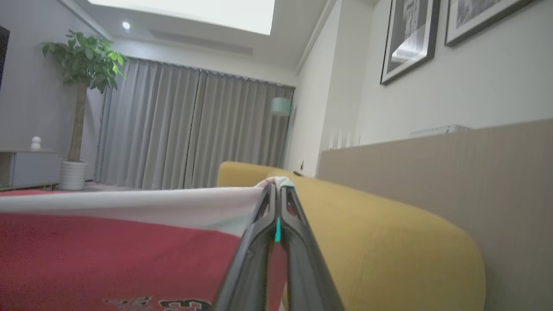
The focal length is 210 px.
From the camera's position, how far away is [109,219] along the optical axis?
106mm

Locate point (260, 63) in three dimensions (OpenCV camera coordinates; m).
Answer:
(-0.271, -1.803, 3.483)

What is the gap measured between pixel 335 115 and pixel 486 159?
1303 millimetres

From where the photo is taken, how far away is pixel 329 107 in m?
1.68

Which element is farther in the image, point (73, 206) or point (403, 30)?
point (403, 30)

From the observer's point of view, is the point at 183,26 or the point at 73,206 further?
the point at 183,26

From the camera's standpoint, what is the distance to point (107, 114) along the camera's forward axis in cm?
325.9

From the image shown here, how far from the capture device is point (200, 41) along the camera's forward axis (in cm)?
316.7

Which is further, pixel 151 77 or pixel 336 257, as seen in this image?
pixel 151 77

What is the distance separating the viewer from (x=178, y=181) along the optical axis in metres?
3.42

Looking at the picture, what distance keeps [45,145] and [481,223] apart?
372.5 centimetres

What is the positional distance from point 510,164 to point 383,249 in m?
0.32

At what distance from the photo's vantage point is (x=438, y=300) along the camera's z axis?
1.218ft

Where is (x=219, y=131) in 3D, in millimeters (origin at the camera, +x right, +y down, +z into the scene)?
(-933, -668, 3477)

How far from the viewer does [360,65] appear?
5.558 ft

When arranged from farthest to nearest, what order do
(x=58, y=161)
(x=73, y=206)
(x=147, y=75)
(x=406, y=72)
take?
(x=147, y=75), (x=58, y=161), (x=406, y=72), (x=73, y=206)

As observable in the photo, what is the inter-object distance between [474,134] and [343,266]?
0.45 m

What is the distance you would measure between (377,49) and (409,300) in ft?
5.68

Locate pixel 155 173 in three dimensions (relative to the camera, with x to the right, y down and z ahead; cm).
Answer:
(-193.7, 1.1, 337.5)

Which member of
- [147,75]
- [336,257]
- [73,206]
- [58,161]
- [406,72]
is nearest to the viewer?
[73,206]

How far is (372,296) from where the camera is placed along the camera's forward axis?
1.199ft

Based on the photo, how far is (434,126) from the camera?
93.9cm

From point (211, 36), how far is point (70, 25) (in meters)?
1.70
